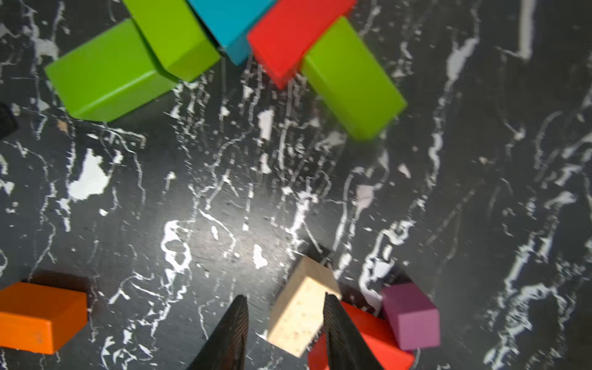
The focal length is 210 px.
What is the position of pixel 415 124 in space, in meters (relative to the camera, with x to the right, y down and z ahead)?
(0.095, -0.044, 0.155)

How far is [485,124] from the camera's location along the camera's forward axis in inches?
6.09

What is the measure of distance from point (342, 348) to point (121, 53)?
0.176 m

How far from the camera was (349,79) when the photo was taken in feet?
0.396

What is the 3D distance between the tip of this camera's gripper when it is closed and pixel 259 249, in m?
0.084

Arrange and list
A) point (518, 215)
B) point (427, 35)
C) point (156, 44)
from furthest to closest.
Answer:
point (518, 215)
point (427, 35)
point (156, 44)

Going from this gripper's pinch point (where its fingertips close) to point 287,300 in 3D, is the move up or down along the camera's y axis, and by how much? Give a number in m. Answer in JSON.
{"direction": "down", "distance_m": 0.029}

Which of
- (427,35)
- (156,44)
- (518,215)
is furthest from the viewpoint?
(518,215)

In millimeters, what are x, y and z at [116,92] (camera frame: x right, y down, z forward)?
(-104, -54, 125)

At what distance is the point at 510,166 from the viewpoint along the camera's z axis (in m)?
0.160

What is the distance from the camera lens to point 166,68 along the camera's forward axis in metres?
0.121

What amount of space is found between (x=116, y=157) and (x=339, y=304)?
18.3 centimetres

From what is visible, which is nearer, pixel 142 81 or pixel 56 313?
pixel 142 81

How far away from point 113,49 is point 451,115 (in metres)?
0.226

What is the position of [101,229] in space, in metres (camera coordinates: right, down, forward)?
(-0.154, 0.032, 0.170)

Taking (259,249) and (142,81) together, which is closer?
(142,81)

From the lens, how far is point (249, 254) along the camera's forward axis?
0.572 feet

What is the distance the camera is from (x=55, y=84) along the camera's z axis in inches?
4.84

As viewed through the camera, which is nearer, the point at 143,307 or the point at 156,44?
the point at 156,44

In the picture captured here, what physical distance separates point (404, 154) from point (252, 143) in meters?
0.116

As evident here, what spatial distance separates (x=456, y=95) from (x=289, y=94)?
122 mm

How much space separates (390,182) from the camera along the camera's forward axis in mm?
163

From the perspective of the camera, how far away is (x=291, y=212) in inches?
6.60

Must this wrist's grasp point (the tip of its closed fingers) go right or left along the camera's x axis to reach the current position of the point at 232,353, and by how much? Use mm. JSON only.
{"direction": "left", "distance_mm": 26}

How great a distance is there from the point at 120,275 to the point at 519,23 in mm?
353

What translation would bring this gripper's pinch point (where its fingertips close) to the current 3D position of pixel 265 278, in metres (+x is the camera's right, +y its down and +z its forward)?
(-0.025, 0.022, 0.084)

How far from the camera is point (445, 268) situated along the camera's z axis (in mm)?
176
